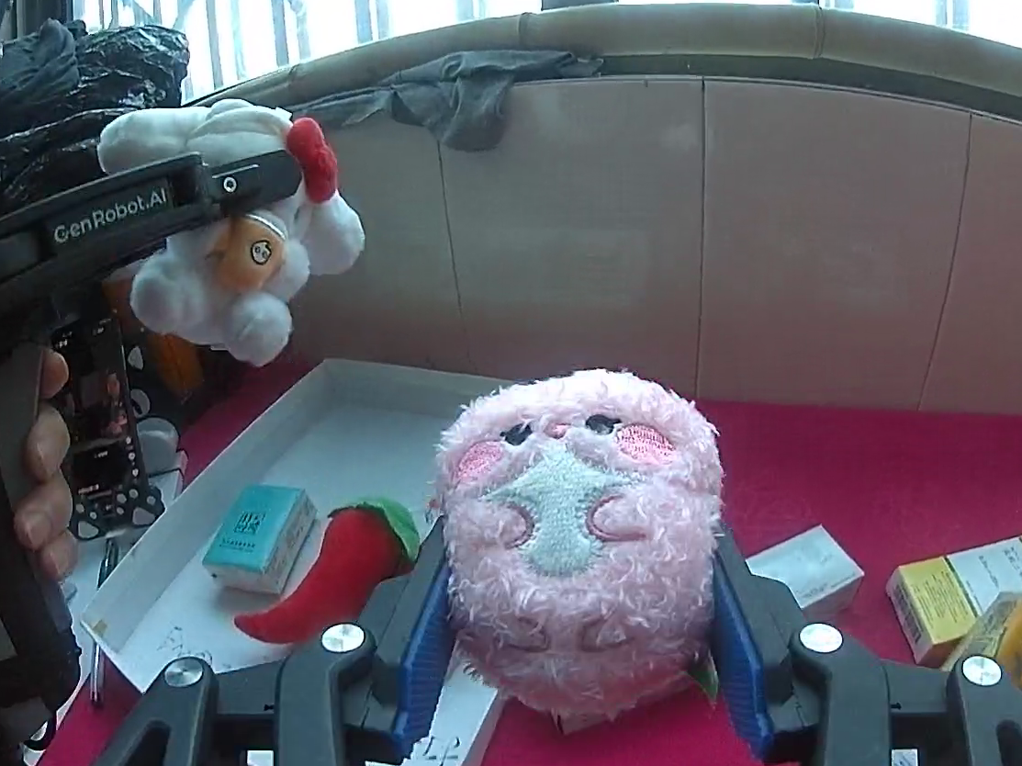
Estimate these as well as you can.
A helper must lay a rope straight from the camera to one object. Which requires the shortest rope, the red plush pepper @ (369, 541) or the pink plush ball?
the pink plush ball
After flipping this image so top swaps with bottom, is the white tray @ (354, 429) on the right or left?
left
Would 'it's to the left of the pink plush ball' be a correct hint for locating the white plush animal in this photo?
yes
Which way should I push the white plush animal to get it closer to the pink plush ball: right or left, from the camera's view?
right
